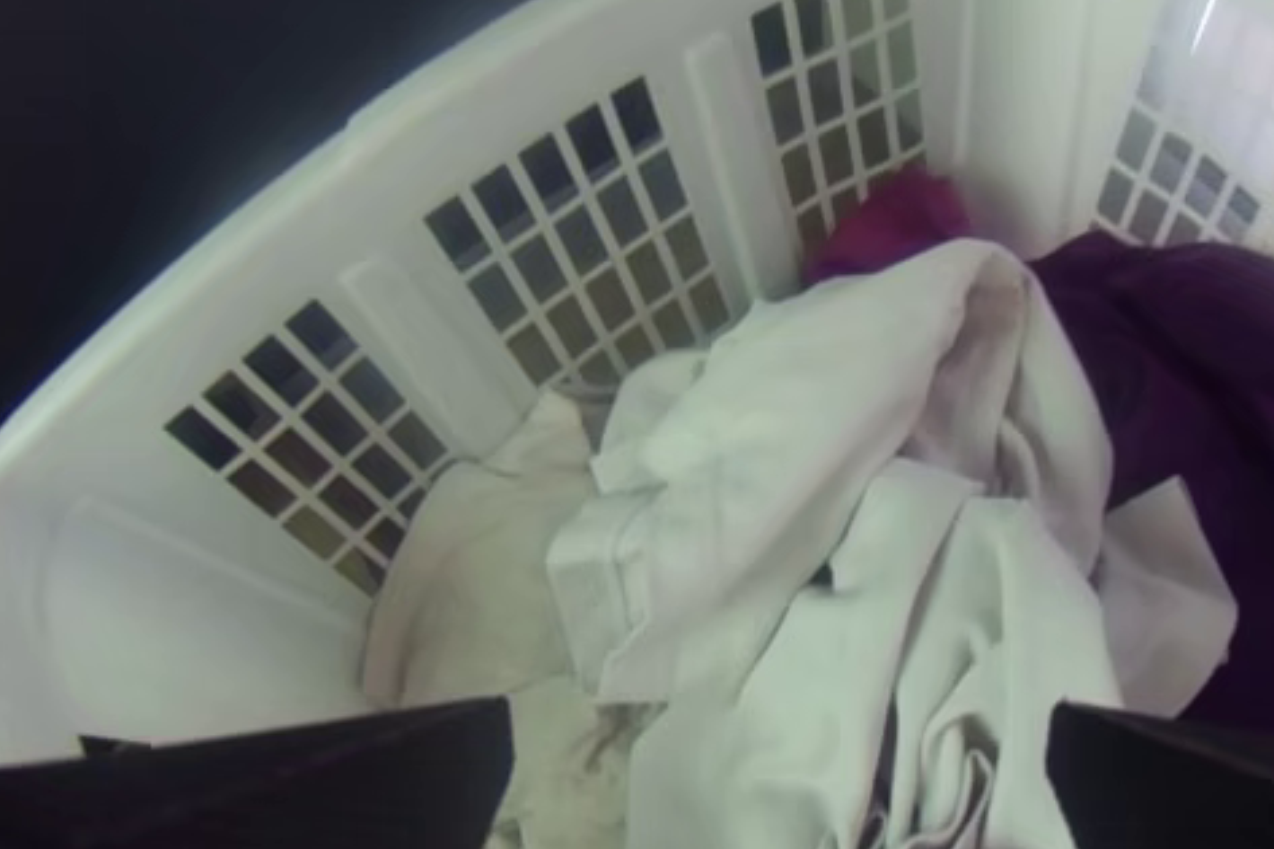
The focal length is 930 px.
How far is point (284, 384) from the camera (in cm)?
31.4
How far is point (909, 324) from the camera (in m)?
0.321
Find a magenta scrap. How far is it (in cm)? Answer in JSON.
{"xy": [895, 222], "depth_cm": 43.7}
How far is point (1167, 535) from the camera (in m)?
0.332
